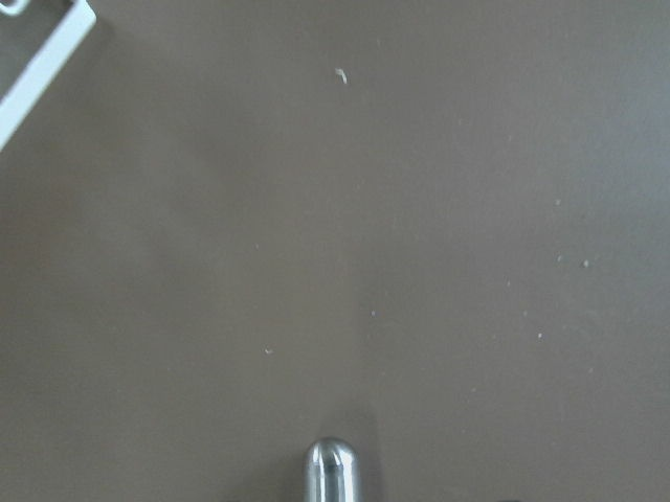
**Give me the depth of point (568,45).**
22.0 centimetres

